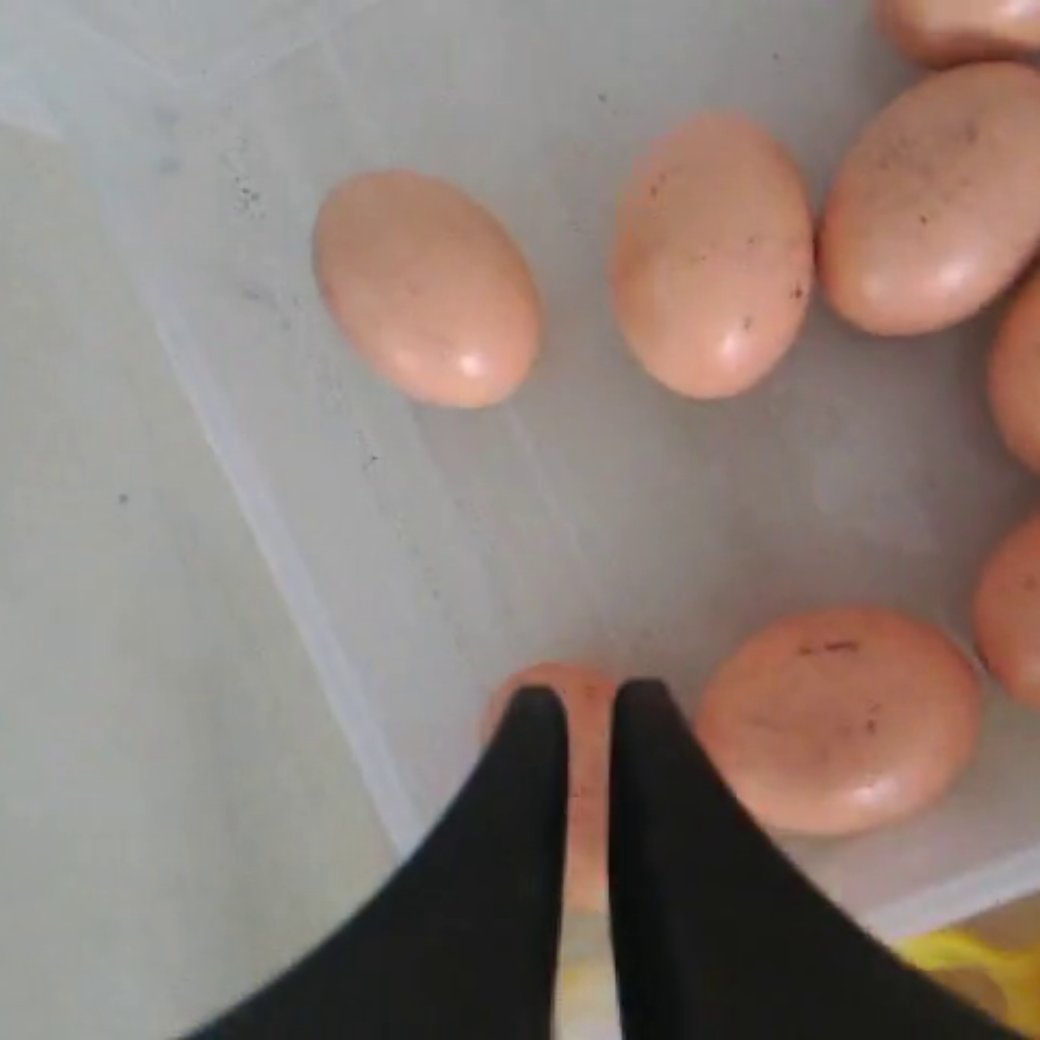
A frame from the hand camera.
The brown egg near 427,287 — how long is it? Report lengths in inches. 2.3 in
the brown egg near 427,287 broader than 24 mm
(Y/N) Y
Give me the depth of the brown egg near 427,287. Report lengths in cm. 22.2 cm
